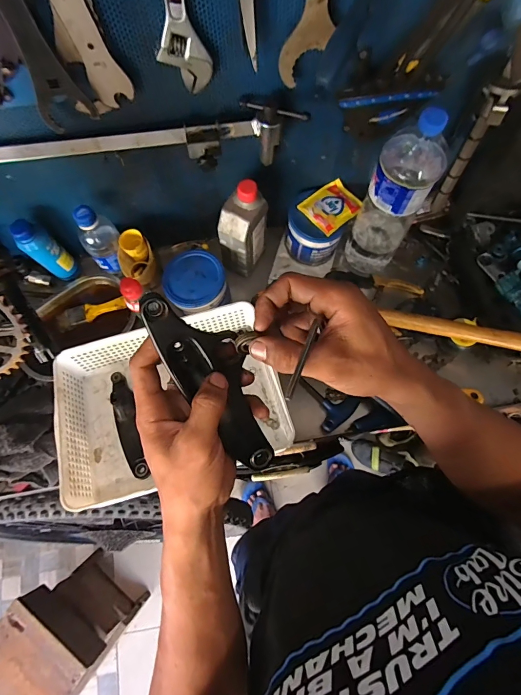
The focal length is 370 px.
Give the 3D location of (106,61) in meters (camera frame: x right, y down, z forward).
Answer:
(-0.170, -0.314, 0.402)

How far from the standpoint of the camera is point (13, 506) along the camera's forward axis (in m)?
0.711

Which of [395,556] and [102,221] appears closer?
[395,556]

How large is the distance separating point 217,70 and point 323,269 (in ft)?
1.217

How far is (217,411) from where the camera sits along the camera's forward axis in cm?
27.1

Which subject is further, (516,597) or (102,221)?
(102,221)

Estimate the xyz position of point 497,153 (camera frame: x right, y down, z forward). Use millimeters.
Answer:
(360, -294, 556)

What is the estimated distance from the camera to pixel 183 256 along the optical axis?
61.2 centimetres

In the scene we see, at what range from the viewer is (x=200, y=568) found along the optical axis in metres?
0.296

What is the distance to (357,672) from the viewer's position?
217 millimetres

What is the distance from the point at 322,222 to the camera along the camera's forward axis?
627 mm

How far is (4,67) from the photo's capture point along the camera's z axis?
381 millimetres

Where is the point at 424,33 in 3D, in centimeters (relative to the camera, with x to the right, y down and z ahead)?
(17.4, -33.3, 38.8)

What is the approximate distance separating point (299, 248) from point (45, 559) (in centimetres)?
141.8

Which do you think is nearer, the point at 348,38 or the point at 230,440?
the point at 230,440

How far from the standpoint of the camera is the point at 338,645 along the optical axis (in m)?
0.243

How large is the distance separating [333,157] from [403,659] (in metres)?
0.641

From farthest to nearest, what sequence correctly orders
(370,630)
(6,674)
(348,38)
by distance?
1. (6,674)
2. (348,38)
3. (370,630)

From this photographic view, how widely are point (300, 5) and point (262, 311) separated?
0.352 metres

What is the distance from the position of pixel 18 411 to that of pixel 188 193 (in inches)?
17.37

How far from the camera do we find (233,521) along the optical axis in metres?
0.894

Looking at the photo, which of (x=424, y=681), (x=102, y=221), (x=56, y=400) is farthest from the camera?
(x=102, y=221)

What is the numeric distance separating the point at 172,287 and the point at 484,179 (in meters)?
0.544
